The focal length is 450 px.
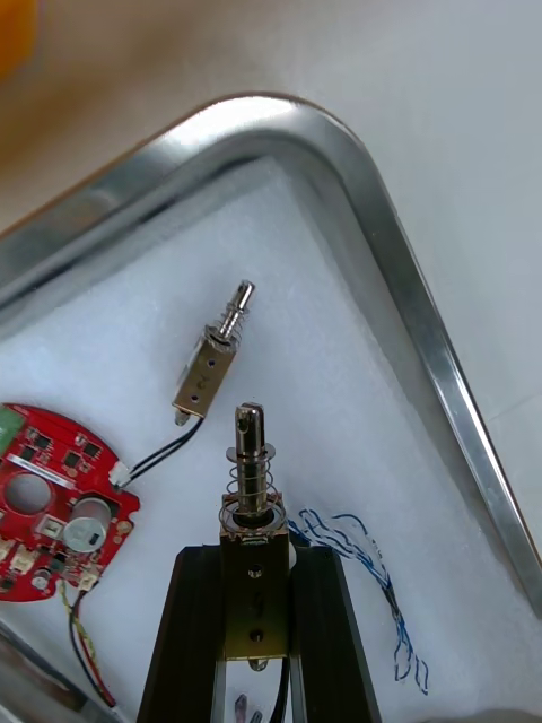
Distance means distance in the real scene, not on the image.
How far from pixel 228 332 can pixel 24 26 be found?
0.379 feet

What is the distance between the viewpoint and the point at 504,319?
0.185 metres

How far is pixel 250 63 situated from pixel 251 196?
42mm

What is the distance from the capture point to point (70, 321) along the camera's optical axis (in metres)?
0.166

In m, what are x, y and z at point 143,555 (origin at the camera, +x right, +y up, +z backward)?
(-0.055, -0.097, -0.208)

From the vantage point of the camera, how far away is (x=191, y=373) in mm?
159

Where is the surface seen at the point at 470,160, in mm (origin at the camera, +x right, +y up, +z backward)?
(77, 70, -162)

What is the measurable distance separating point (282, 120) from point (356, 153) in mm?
23

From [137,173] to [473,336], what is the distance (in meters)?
0.146

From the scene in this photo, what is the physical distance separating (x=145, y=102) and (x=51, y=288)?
0.238 feet

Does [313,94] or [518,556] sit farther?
[518,556]

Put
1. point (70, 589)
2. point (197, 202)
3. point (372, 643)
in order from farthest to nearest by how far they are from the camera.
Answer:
point (372, 643) > point (70, 589) > point (197, 202)

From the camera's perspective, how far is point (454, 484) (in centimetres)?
20.7

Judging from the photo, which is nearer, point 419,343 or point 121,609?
point 419,343

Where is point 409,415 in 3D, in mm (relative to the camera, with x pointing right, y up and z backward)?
(65, -28, -192)

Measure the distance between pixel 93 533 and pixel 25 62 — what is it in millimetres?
168

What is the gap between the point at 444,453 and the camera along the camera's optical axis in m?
0.197

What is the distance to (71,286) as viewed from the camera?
0.531 feet

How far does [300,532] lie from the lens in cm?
20.9

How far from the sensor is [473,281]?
0.583ft

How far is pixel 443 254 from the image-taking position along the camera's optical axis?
0.173 metres

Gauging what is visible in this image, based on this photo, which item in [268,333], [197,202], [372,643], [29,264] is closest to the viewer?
[29,264]

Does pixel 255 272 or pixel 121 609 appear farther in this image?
pixel 121 609
